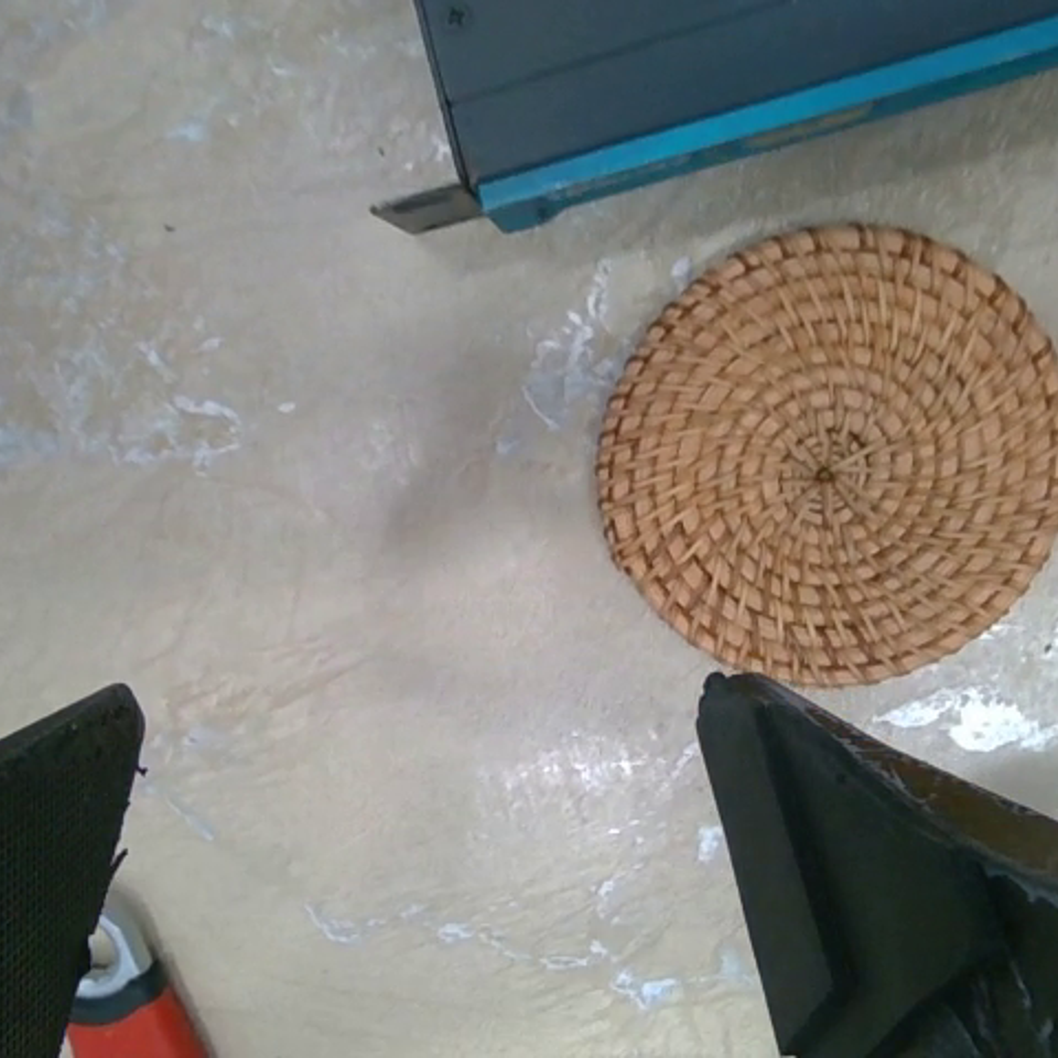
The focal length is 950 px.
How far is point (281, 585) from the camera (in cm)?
24.8
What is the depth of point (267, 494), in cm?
24.3
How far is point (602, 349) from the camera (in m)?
0.225
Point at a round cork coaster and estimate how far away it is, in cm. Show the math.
Location: (838, 468)
Opposite edges: (717, 655), (963, 255)
Span in the image = √((963 − 717)² + (655 − 255)²) = 470 px
True span ≈ 10.6 cm
Depth = focal length × true span ÷ span in the image = 950 × 10.6 ÷ 470 = 21.4 cm
